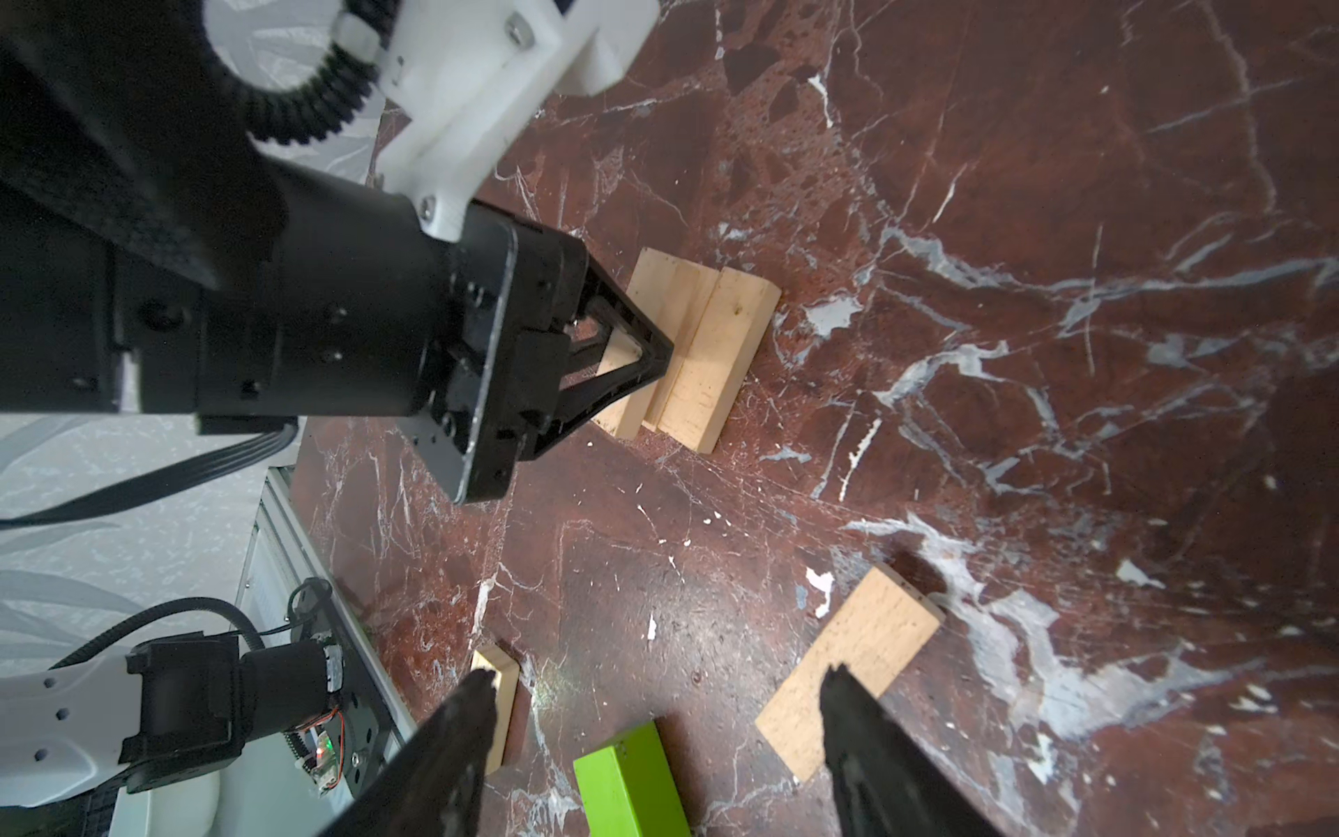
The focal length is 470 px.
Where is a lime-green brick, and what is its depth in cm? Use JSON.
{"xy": [630, 797], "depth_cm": 19.7}
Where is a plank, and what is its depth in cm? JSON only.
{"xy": [741, 303], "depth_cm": 20.2}
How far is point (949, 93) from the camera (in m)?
0.176
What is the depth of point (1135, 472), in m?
0.136
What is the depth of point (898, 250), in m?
0.181
